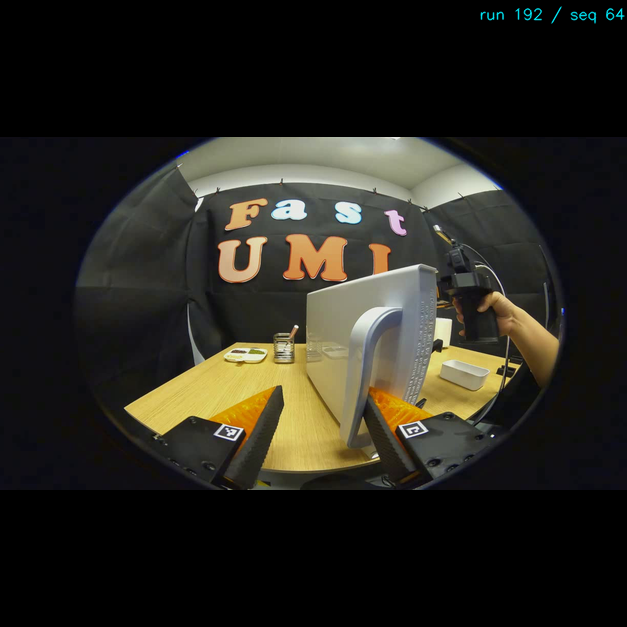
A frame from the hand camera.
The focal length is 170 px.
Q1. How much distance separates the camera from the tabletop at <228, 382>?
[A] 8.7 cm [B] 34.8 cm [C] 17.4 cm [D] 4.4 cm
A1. B

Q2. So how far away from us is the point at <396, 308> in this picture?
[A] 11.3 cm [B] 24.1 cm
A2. A

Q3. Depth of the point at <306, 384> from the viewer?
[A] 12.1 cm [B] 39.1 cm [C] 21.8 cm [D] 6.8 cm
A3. B

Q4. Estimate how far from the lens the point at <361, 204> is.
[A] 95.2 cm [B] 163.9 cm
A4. A

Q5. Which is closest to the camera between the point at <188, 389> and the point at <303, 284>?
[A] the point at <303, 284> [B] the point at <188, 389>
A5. B

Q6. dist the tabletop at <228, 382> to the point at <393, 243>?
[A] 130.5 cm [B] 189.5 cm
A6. A

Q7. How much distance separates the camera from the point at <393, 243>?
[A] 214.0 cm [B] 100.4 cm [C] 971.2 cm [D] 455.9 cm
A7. B

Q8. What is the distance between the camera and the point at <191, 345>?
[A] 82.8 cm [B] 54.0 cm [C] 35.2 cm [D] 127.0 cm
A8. A

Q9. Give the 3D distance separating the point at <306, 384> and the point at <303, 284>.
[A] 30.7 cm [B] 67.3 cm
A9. B

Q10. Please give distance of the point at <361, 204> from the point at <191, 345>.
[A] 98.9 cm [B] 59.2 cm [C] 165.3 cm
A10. C

